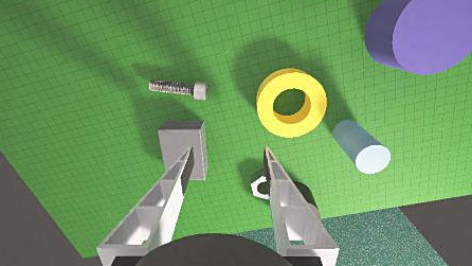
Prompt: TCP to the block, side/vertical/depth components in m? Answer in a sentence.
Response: Your fingertips get to the block if you move the hand 0.043 m left, 0.004 m up and 0.018 m forward.

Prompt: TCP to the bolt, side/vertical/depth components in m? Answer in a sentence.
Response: Your fingertips get to the bolt if you move the hand 0.040 m left, 0.048 m up and 0.027 m forward.

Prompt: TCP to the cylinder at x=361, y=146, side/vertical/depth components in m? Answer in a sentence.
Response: Your fingertips get to the cylinder at x=361, y=146 if you move the hand 0.102 m right, 0.013 m up and 0.007 m back.

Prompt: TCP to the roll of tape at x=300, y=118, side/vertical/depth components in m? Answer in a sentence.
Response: Your fingertips get to the roll of tape if you move the hand 0.062 m right, 0.023 m up and 0.024 m forward.

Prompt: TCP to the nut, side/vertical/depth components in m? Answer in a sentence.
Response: Your fingertips get to the nut if you move the hand 0.031 m right, 0.062 m down and 0.029 m forward.

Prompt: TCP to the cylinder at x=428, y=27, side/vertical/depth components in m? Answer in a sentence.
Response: Your fingertips get to the cylinder at x=428, y=27 if you move the hand 0.130 m right, 0.097 m up and 0.001 m forward.

